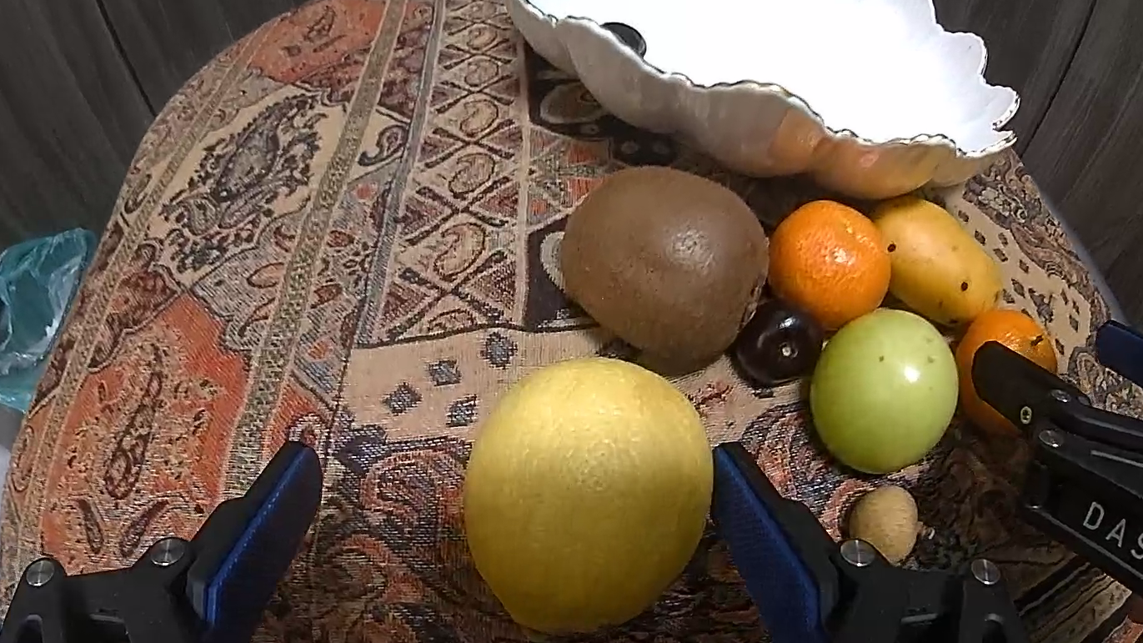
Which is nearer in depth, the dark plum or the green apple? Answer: green apple
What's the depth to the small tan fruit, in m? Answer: 0.103
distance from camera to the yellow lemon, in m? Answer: 0.086
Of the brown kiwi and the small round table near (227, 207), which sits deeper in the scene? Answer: small round table
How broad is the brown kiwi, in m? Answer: 0.058
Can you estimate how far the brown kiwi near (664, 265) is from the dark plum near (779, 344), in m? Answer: 0.047
